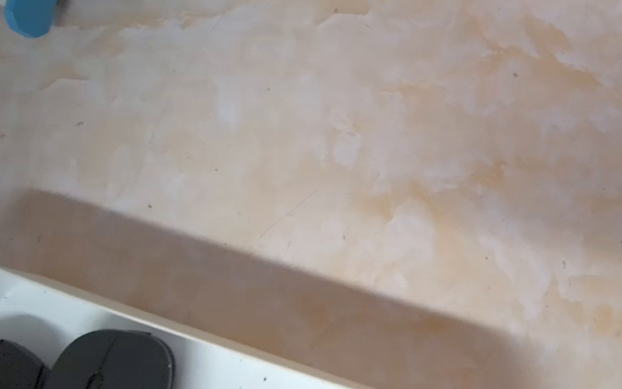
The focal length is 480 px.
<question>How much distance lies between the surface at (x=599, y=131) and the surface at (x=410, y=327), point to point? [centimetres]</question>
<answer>12.9 cm.</answer>
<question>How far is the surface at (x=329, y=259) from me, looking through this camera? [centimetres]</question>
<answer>23.8 cm.</answer>
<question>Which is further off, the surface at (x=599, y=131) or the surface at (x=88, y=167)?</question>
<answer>The surface at (x=88, y=167).</answer>
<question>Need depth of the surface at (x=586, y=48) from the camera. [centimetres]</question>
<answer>21.6 cm.</answer>
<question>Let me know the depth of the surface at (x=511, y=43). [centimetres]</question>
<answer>22.8 cm.</answer>
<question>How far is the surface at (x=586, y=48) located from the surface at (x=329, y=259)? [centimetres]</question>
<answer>16.3 cm.</answer>
